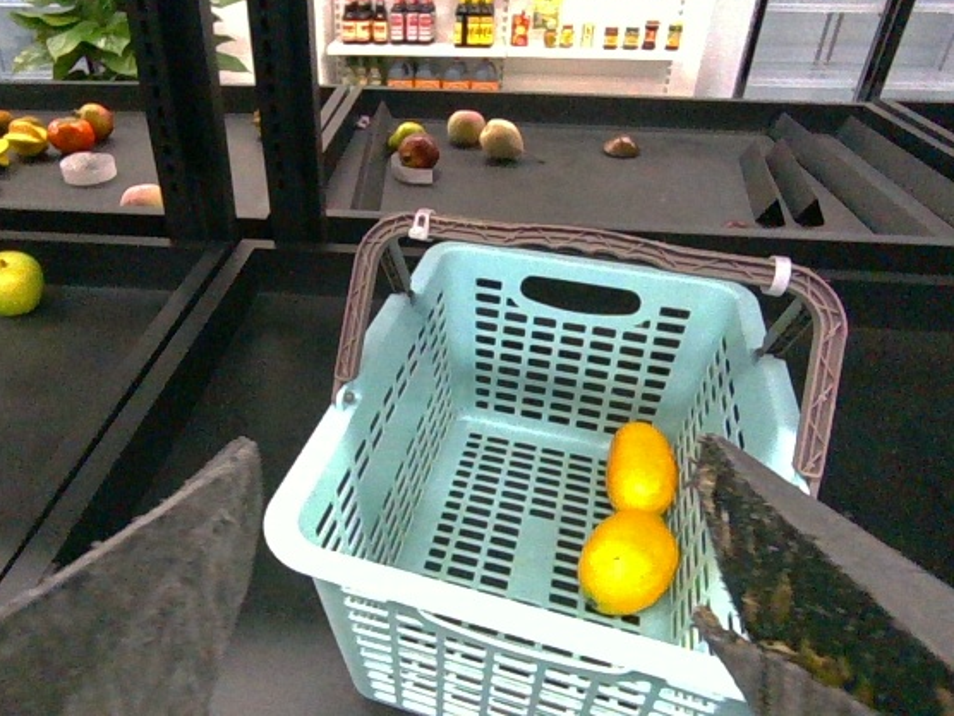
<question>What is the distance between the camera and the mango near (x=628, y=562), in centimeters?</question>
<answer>About 50.8 centimeters from the camera.</answer>
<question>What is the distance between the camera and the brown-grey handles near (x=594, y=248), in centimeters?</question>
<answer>About 40.0 centimeters from the camera.</answer>
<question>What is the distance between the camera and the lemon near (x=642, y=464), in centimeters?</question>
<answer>About 57.9 centimeters from the camera.</answer>
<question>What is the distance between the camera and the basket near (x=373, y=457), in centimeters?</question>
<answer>About 48.5 centimeters from the camera.</answer>
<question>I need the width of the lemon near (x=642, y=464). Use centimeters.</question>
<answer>Probably around 5.7 centimeters.</answer>
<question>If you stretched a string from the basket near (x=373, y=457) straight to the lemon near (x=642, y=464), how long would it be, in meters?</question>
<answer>Roughly 0.244 meters.</answer>
